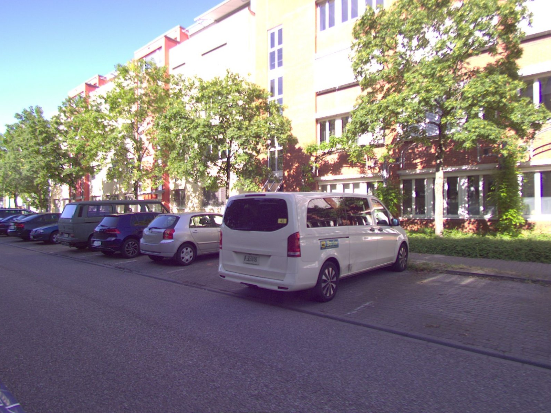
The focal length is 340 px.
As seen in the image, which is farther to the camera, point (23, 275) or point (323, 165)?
point (323, 165)

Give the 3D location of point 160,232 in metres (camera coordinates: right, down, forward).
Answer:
(-3.15, 0.69, 9.21)

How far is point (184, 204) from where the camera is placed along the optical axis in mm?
27730

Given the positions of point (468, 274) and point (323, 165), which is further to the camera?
point (323, 165)

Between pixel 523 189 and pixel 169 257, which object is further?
pixel 523 189

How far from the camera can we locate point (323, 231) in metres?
5.66

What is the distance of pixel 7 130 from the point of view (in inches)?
1644

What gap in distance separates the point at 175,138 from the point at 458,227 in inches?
559

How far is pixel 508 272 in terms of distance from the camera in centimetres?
785

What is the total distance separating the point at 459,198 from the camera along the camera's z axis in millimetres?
16098

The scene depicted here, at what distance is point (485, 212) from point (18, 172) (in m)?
40.5

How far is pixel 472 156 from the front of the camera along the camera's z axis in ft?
49.8

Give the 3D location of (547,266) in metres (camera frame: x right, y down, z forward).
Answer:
(6.43, 1.39, 8.53)

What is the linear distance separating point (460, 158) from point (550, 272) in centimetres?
844

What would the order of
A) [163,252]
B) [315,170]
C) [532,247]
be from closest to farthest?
[163,252], [532,247], [315,170]

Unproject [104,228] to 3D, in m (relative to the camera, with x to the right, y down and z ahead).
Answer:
(-5.49, 0.70, 10.77)

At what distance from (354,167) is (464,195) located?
525 centimetres

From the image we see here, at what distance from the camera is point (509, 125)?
10216 mm

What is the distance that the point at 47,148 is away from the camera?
32097 mm

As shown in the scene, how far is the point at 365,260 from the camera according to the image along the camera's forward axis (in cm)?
679

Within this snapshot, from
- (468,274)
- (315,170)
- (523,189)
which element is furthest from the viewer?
(315,170)

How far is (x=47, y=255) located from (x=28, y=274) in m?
4.83

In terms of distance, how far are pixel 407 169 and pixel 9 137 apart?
4689 cm
